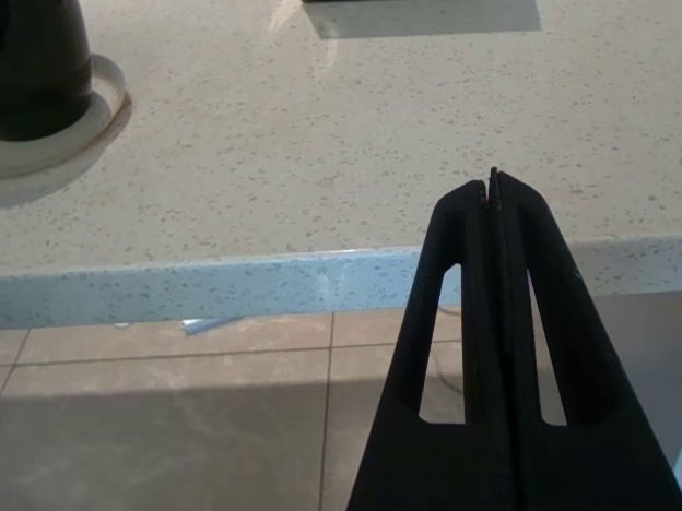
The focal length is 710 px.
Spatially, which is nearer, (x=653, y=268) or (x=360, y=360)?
(x=653, y=268)

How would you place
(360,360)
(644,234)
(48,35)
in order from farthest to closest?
(360,360) > (48,35) > (644,234)

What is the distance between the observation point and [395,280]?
28.9cm

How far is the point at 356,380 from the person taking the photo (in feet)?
4.054

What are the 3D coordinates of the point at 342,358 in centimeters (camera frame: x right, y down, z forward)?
(0.8, 18.1, 126.6)

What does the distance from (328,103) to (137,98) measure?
0.107 m

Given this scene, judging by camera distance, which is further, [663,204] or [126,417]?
[126,417]

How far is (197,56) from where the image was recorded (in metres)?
0.413

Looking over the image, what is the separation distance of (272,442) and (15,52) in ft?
3.052

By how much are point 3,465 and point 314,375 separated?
520 mm

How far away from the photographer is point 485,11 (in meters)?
0.418

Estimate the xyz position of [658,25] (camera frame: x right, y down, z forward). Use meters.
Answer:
(0.185, -0.134, 0.385)

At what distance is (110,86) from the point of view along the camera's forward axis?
1.324 ft

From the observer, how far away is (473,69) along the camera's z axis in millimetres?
373

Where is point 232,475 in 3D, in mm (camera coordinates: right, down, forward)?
(-166, 347, 1164)

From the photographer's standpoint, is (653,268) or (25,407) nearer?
(653,268)

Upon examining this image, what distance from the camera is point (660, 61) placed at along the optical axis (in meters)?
0.360

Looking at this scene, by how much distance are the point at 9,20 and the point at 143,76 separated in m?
0.080

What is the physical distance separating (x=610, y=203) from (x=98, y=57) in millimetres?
305

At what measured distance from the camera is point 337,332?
1.313m

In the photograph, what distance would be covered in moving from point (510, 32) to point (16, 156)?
0.272m

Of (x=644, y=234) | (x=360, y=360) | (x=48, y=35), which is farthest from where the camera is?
(x=360, y=360)

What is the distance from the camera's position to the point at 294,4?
0.443 m
